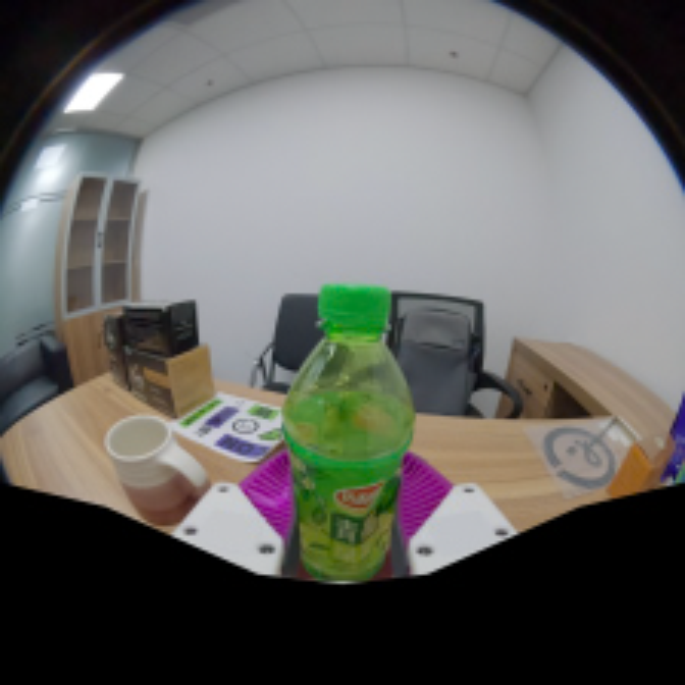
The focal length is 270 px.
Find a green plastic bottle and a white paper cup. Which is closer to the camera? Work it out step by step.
Green plastic bottle: pixel (344, 429), depth ≈ 8.6 cm
White paper cup: pixel (142, 466), depth ≈ 14.1 cm
Compare the depths: 8.6 < 14.1
Answer: green plastic bottle
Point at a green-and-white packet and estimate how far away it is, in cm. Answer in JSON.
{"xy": [224, 426], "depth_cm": 33.7}
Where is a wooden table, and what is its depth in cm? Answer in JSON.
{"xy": [490, 460], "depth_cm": 28.2}
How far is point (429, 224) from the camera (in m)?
1.318
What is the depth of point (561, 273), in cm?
117.5
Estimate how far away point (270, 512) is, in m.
0.078
